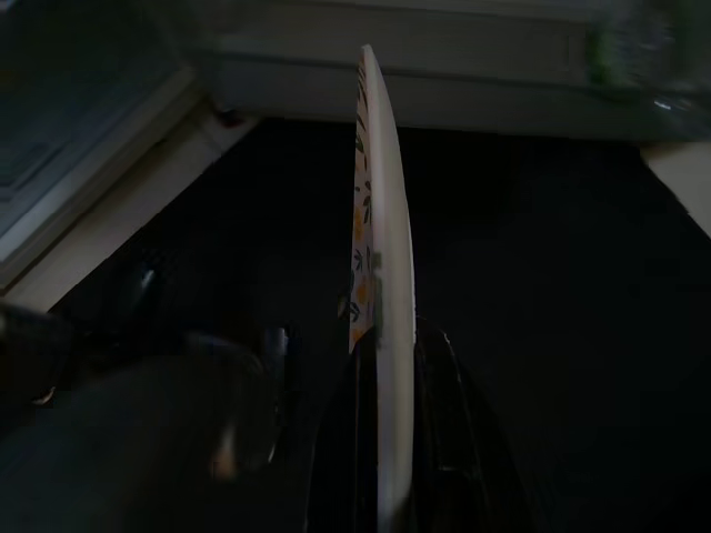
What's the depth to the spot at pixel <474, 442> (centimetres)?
~6.8 cm

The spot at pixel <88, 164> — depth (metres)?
~0.611 m

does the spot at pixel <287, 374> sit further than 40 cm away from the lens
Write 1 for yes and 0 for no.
1

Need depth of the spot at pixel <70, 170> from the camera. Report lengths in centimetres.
~60.6 cm

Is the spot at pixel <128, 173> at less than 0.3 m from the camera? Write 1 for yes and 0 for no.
0

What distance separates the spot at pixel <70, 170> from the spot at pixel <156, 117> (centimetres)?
~13.5 cm

